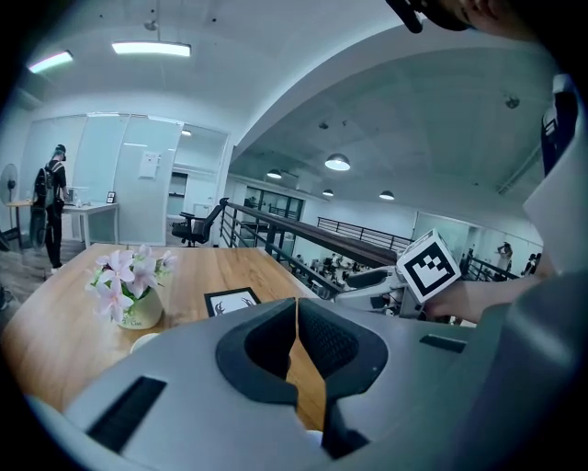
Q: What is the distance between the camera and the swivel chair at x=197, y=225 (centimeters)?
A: 193 cm
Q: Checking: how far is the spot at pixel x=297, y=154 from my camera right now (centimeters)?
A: 463 cm
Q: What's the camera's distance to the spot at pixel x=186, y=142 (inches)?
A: 118 in
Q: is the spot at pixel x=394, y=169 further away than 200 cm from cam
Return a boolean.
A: True
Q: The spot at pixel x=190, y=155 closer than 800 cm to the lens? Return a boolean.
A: True
